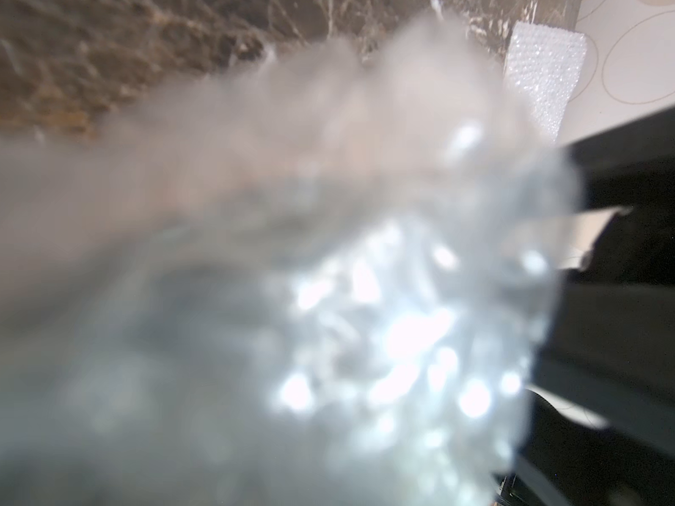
<question>How far off is the spot at [588, 144] from whoever took this picture? Give it in inches. Reply in plain English.</question>
<answer>Somewhere near 2.5 inches.</answer>
<question>Can you see whether the spot at [327, 396] or the spot at [654, 63] is farther from the camera? Reply in plain English.</question>
<answer>The spot at [654, 63], it's more distant.</answer>
<question>Estimate, in the real 3D scene, the distance from the spot at [574, 100] to the spot at [276, 41]. Give it in inches. Reply in plain English.</question>
<answer>Best guess: 23.1 inches.</answer>
<question>how far is it the spot at [573, 83] to the spot at [278, 59]
Give it in inches. Reply in plain English.</question>
<answer>The distance is about 20.1 inches.</answer>
<question>Report the depth value at the spot at [574, 100]. Give it in inches. Reply in plain English.</question>
<answer>The spot at [574, 100] sits about 18.5 inches away.</answer>
<question>Find the depth of the spot at [278, 59]. Give it in inches. Reply in plain English.</question>
<answer>Roughly 3.4 inches from the viewpoint.</answer>
<question>Calculate the distance from the spot at [327, 396] to the spot at [654, 63]. Give it in inches. Reply in plain English.</question>
<answer>I get 24.9 inches.</answer>
